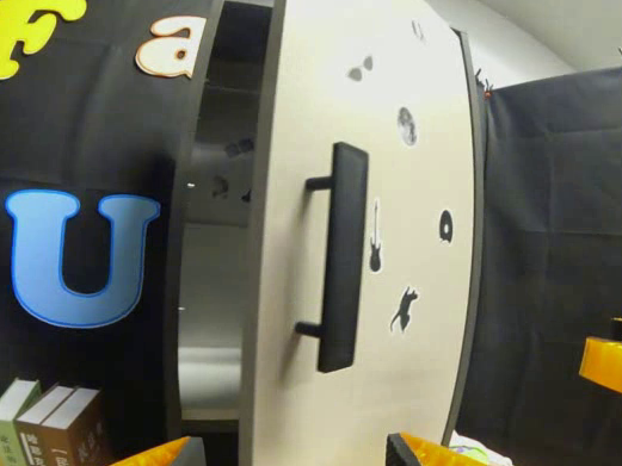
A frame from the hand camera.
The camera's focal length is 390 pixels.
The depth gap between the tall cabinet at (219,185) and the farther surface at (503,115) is 61 cm.
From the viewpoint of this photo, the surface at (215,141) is 70 cm away.
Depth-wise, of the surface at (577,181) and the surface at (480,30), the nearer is the surface at (577,181).
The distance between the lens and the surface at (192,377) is 46 cm.
